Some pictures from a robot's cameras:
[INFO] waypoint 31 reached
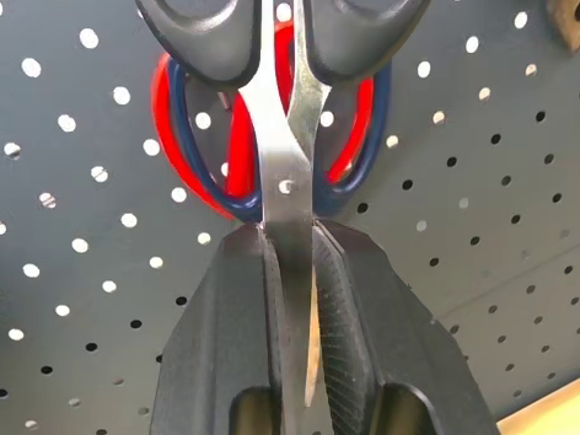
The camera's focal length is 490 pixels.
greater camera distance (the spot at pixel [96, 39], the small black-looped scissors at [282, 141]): spot at pixel [96, 39]
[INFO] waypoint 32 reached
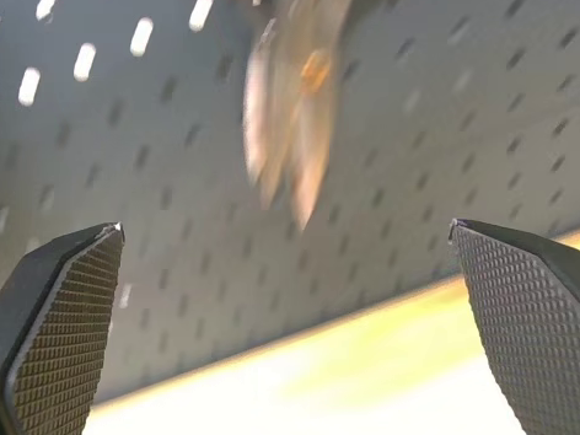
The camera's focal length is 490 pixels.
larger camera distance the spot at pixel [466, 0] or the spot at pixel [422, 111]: spot at pixel [422, 111]
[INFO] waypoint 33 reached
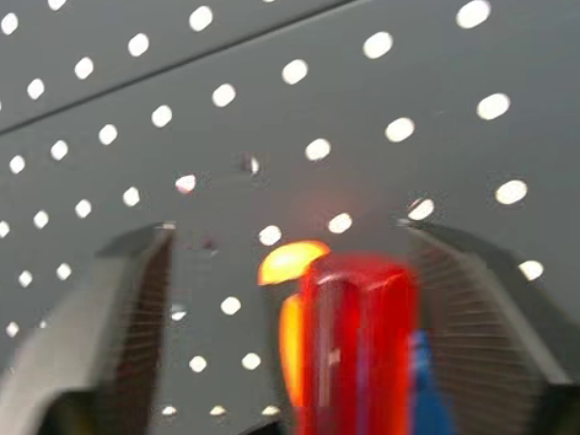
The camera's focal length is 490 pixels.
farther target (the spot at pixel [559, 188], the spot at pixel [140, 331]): spot at pixel [559, 188]
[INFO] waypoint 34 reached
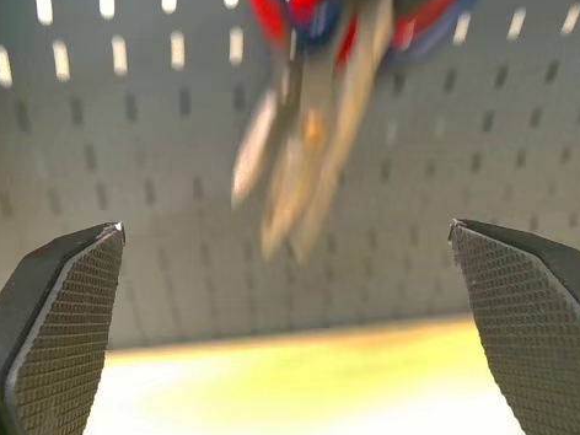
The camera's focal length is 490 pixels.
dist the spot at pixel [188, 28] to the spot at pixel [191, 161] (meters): 0.06
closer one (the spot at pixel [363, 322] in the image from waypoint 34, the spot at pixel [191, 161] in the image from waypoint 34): spot at pixel [191, 161] in the image from waypoint 34
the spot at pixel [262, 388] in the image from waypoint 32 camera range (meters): 0.29
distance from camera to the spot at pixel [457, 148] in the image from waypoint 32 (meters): 0.24
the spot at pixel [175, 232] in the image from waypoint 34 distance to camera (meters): 0.25
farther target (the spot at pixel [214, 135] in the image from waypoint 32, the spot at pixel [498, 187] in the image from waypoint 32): spot at pixel [498, 187] in the image from waypoint 32
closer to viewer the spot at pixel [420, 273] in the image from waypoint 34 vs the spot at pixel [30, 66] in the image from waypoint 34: spot at pixel [30, 66] in the image from waypoint 34
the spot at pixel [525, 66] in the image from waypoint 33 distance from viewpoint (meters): 0.13
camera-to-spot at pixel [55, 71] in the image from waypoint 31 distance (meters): 0.17
